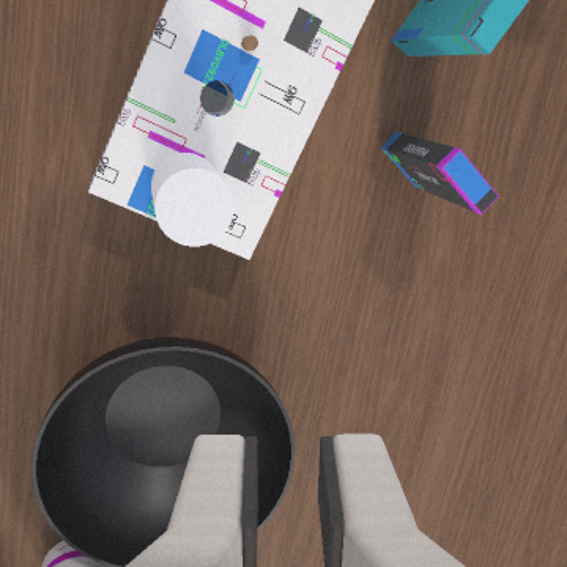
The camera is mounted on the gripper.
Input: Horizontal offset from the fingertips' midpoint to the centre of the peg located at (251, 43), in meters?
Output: 0.08 metres
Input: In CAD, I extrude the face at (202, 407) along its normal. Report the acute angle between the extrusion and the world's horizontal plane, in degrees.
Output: 90°
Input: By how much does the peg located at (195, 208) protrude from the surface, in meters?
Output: 0.05 metres
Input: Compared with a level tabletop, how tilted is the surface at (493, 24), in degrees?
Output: 0°
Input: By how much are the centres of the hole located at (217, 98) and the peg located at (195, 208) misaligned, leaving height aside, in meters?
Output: 0.05 metres
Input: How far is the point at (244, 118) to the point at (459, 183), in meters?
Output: 0.11 metres
